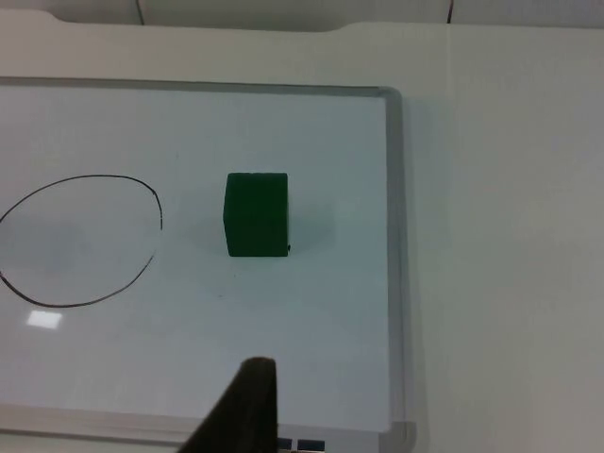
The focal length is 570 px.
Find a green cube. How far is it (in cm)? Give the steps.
Position in the image: (255, 214)
Edge pixels: (255, 174), (255, 256)
Span in pixels = 256 - 174 = 82 px
Actual span ≈ 6.6 cm
Depth = focal length · actual span / span in pixels = 570 · 6.6 / 82 = 45.9 cm
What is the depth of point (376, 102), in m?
0.59
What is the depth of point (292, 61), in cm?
65.2
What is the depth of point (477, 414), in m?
0.39
